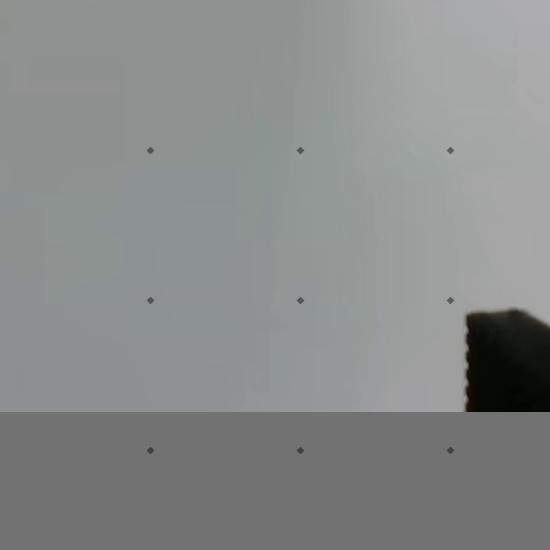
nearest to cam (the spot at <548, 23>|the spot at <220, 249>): the spot at <220, 249>
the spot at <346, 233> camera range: 15 in
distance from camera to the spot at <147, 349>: 14 in
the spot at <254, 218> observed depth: 15 in
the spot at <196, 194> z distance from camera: 16 in
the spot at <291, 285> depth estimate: 15 in
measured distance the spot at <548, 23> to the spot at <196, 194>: 8 in
